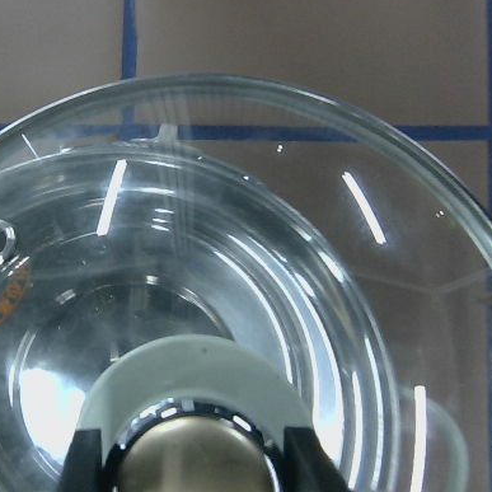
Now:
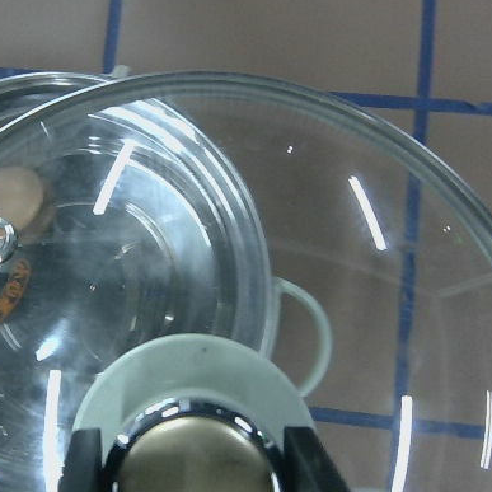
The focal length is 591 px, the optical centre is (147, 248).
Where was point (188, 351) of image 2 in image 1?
moved
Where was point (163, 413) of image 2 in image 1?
moved
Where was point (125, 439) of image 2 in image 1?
moved
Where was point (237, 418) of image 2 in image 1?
moved
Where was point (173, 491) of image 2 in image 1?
moved
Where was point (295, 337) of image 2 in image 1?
hidden
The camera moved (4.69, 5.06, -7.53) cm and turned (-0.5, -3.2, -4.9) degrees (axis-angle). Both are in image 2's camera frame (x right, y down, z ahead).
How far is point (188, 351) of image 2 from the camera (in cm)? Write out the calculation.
Match in image 1: it moved, so can't triangulate
Depth by eye ≈ 16.7 cm
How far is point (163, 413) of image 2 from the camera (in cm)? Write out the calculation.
Match in image 1: it moved, so can't triangulate
Depth by eye ≈ 14.6 cm
